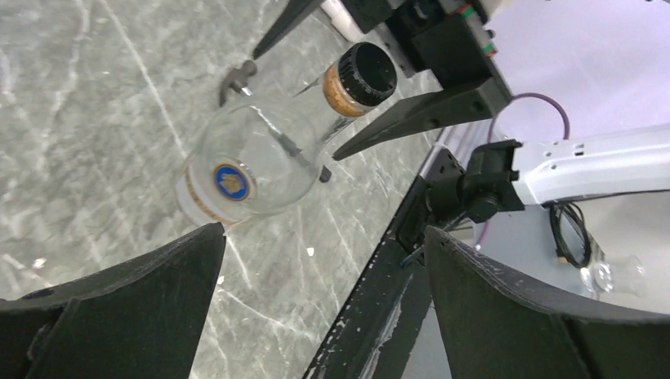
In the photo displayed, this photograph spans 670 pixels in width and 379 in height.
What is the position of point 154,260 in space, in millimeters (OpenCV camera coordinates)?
(-52, 20, 100)

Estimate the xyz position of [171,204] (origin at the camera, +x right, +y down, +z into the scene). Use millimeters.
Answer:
(-156, 15, 337)

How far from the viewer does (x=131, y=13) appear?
0.36m

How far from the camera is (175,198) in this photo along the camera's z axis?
13.39 inches

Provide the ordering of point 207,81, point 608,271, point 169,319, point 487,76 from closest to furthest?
point 169,319, point 487,76, point 207,81, point 608,271

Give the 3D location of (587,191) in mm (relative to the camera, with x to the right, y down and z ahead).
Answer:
(269, 2, 370)

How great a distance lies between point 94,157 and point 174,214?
0.08 metres

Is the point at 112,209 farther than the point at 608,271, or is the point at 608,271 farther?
the point at 608,271

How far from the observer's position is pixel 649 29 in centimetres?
50.1

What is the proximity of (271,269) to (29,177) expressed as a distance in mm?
224

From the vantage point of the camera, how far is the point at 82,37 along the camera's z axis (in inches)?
12.89

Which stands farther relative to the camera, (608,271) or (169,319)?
(608,271)

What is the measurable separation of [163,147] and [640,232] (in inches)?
43.72

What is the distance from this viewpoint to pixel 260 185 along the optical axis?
227 mm

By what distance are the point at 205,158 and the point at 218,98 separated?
0.18 metres

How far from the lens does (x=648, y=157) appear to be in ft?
1.07

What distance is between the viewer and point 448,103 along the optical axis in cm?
21.4

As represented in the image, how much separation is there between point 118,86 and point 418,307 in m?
0.43

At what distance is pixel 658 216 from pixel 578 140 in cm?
75.4

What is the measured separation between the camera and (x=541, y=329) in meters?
0.06

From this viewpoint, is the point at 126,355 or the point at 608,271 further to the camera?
the point at 608,271

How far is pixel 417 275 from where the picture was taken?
0.49 meters

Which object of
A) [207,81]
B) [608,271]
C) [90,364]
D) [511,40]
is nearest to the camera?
[90,364]
